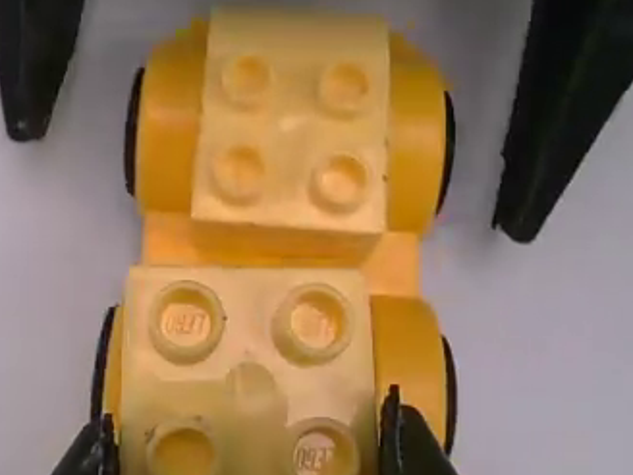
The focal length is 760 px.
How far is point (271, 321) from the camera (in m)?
0.097
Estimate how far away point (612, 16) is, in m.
0.118
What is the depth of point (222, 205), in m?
0.124
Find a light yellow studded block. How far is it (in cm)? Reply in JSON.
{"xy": [292, 155], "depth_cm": 12.5}
